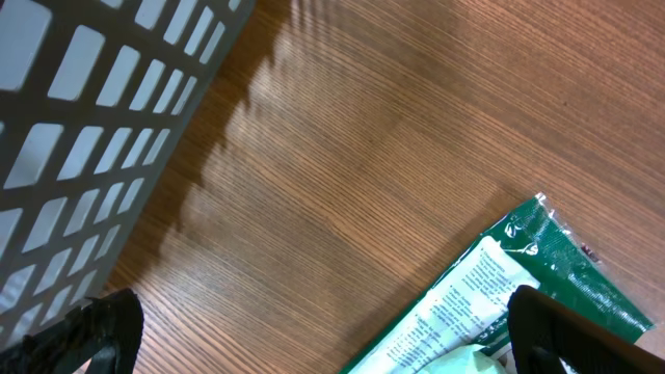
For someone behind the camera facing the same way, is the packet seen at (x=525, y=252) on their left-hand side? no
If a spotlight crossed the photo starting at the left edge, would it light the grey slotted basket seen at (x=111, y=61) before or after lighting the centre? before
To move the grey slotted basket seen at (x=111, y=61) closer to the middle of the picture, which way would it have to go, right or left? right
